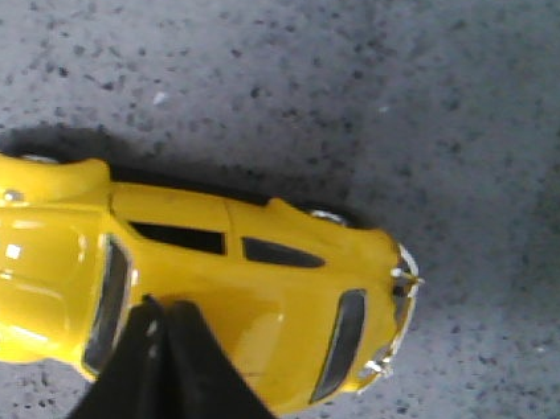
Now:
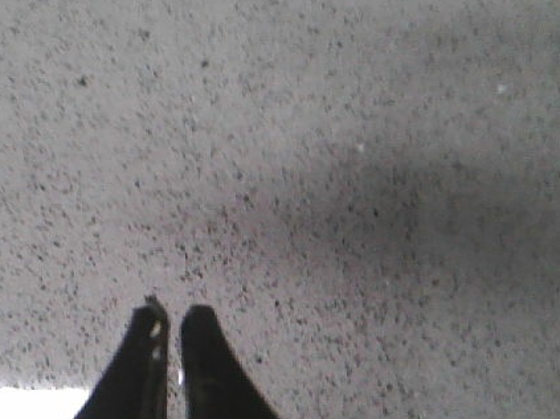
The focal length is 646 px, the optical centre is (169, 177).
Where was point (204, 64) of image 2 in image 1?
out of view
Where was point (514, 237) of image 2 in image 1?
out of view
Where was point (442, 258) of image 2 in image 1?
out of view
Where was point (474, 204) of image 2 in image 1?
out of view
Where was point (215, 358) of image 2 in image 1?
on the gripper
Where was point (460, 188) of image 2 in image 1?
out of view
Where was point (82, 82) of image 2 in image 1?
out of view
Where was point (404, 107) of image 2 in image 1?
out of view
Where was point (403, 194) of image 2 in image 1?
out of view
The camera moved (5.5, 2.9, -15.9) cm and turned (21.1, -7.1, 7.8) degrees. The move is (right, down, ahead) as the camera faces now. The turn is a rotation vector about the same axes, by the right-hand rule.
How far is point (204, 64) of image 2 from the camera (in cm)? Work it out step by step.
Same point in image 1: out of view, so can't triangulate
Estimated depth ≈ 31.4 cm
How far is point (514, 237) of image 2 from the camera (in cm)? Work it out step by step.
Same point in image 1: out of view, so can't triangulate
Estimated depth ≈ 29.3 cm
